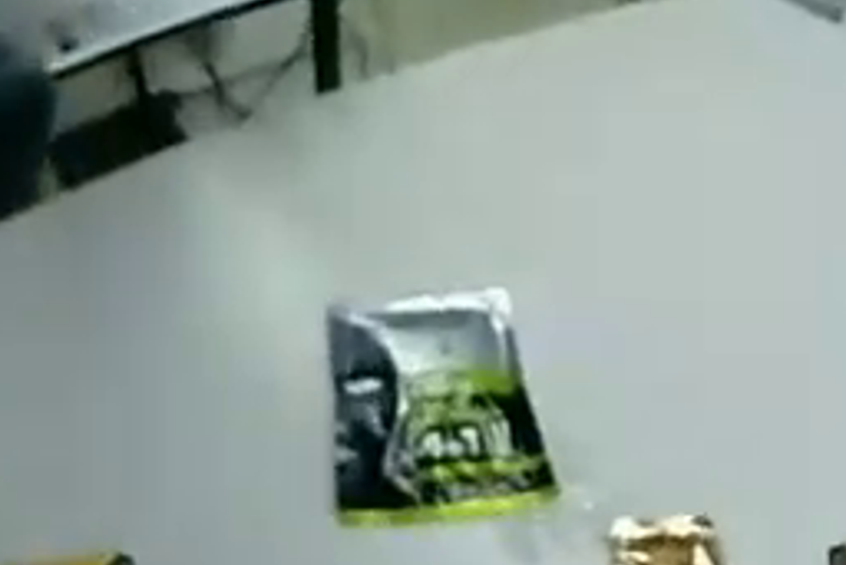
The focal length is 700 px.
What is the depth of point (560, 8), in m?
2.682
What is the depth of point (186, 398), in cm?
39.2
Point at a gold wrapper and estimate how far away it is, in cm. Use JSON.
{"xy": [665, 563], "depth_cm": 33.6}
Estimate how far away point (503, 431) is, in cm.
39.1
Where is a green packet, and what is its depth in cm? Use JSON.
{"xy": [437, 441], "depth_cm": 38.3}
